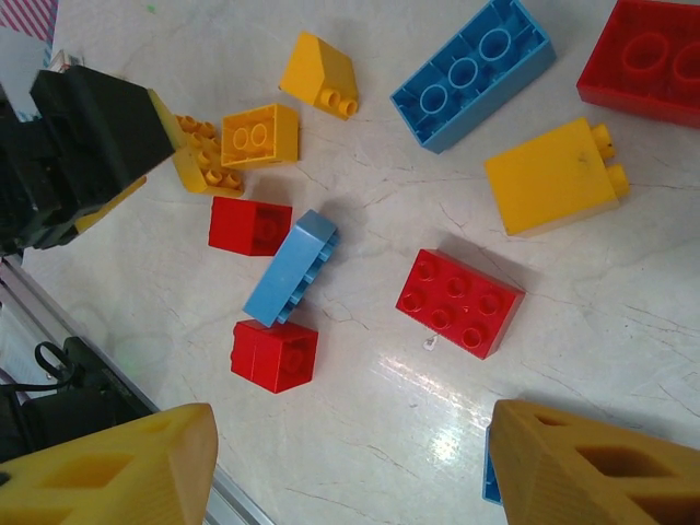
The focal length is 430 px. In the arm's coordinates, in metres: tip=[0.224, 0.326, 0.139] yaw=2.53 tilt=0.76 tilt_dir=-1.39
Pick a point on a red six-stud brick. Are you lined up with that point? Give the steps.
Red six-stud brick: at (459, 304)
Going straight down, the gripper lands at: (496, 352)
Gap right in the image ≈ -0.014 m
Gap up in the image ≈ 0.021 m
Image right, in the arm's axes = (cos(yaw), sin(yaw)) = (cos(2.53), sin(2.53)) = (-0.819, 0.574)
Image up, in the arm's axes = (-sin(yaw), cos(yaw)) = (-0.574, -0.819)
Move = gap right · image right + gap up · image up = -0.014 · (-0.819, 0.574) + 0.021 · (-0.574, -0.819) = (-0.001, -0.025) m
Target = tip + move = (0.224, 0.326) + (-0.001, -0.025) = (0.223, 0.301) m
Distance to move = √((-0.001)² + (-0.025)²) = 0.025 m
Lined up (within 0.02 m)? 0.025 ≥ 0.02, so no
